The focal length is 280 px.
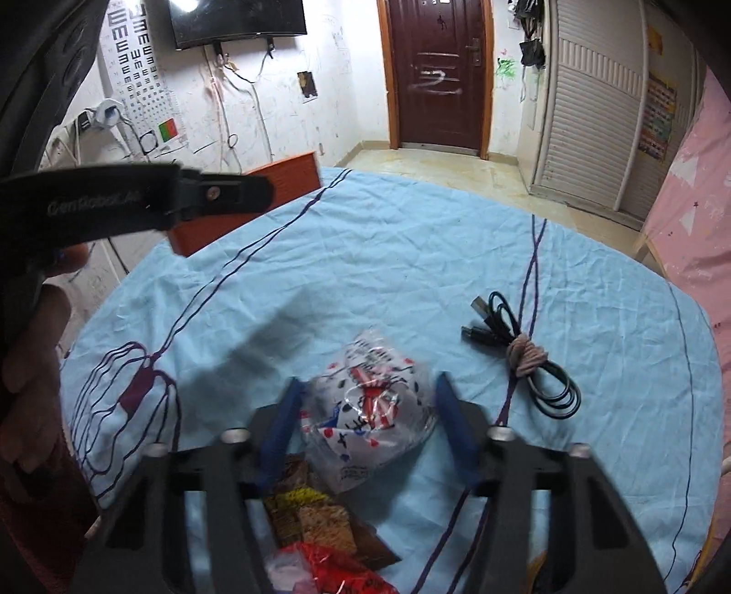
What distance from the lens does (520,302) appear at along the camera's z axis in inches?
6.21

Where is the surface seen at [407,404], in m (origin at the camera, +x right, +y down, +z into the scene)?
(0.015, 0.033, 0.096)

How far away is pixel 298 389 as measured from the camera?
10.6 cm

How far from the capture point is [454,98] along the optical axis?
1.762 meters

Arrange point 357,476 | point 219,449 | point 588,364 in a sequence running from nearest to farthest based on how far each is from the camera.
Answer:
point 219,449, point 357,476, point 588,364

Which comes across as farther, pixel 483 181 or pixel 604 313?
pixel 483 181

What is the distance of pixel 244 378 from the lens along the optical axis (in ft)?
0.459

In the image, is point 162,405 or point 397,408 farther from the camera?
point 162,405

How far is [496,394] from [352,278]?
11.1 cm

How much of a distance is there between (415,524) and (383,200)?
240 millimetres

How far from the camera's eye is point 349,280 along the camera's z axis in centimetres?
18.0

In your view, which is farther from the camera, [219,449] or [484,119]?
[484,119]

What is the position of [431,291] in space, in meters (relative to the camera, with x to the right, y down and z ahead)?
(0.040, -0.013, 0.169)

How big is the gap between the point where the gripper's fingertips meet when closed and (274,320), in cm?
7.4

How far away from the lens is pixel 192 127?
0.726 metres

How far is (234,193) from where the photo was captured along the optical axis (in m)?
0.101

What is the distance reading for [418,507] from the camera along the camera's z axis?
94 mm

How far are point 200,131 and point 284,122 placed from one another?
1.985 ft

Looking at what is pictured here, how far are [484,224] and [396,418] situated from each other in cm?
18.0

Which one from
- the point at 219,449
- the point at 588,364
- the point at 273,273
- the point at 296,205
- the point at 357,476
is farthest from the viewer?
the point at 296,205

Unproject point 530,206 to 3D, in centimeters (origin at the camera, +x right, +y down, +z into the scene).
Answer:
(109.8, -71.0, 155.9)

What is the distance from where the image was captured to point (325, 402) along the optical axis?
10.0cm

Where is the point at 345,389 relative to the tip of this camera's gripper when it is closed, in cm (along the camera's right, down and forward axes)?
(-0.9, -0.8, -2.8)

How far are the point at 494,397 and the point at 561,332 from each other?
0.065m

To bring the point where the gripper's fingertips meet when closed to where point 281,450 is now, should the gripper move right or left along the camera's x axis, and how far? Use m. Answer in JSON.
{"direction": "left", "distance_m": 0.028}

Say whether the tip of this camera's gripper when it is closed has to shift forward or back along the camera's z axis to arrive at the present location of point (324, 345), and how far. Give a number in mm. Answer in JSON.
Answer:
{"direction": "forward", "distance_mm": 21}

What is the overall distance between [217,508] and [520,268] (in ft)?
0.677
